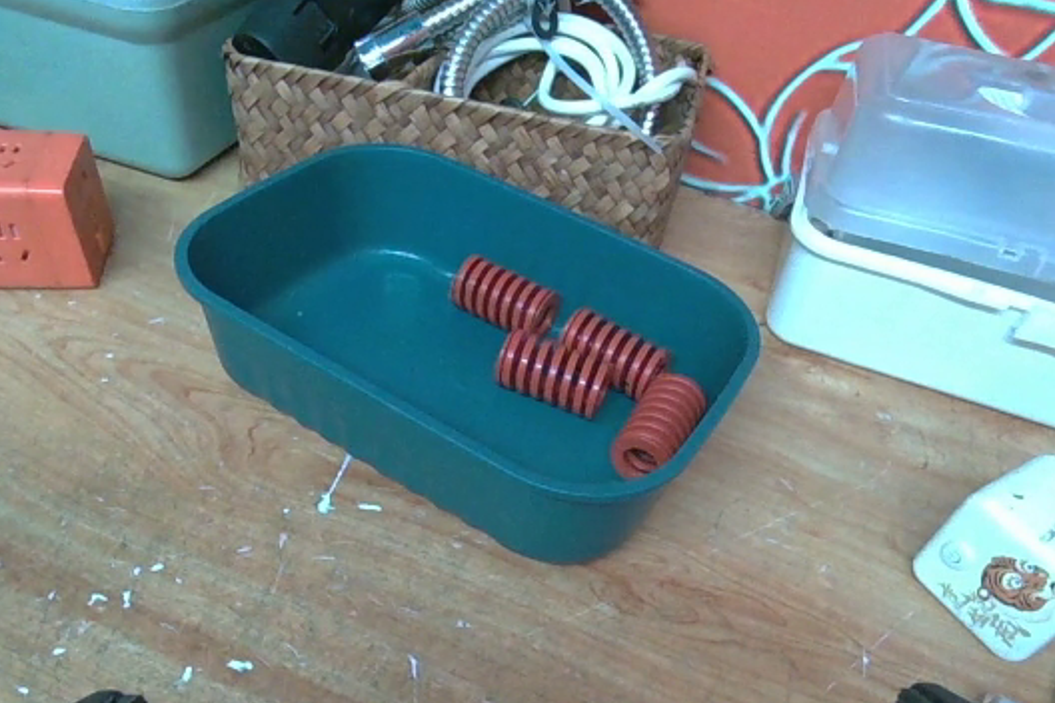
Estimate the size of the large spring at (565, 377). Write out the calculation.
True size ≈ 5.4 cm
Edge pixels: (500, 353), (606, 393)
Size in pixels = sqrt((606 - 500)^2 + (393 - 353)^2) = 113 px
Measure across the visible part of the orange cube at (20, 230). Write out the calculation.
True size ≈ 7.7 cm
Edge pixels: (20, 130), (20, 286)
Size in pixels = 286 - 130 = 156 px
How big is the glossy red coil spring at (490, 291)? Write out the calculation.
True size ≈ 5.6 cm
Edge pixels: (455, 275), (551, 320)
Size in pixels = sqrt((551 - 455)^2 + (320 - 275)^2) = 106 px
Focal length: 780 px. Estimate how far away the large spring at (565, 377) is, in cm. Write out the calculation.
Distance = focal length * true size / size in pixels = 780 * 5.4 / 113 = 37.3 cm
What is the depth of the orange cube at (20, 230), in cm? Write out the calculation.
Distance = focal length * true size / size in pixels = 780 * 7.7 / 156 = 38.5 cm
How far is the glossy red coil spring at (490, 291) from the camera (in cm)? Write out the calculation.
Distance = focal length * true size / size in pixels = 780 * 5.6 / 106 = 41.2 cm
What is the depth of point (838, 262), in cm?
39.2
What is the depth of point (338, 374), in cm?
29.6
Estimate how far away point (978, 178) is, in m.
0.354
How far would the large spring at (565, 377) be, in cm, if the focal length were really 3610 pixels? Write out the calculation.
Distance = focal length * true size / size in pixels = 3610 * 5.4 / 113 = 172.5 cm
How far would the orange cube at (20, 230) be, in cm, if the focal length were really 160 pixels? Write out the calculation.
Distance = focal length * true size / size in pixels = 160 * 7.7 / 156 = 7.9 cm
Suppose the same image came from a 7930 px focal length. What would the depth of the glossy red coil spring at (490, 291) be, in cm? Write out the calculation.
Distance = focal length * true size / size in pixels = 7930 * 5.6 / 106 = 418.9 cm
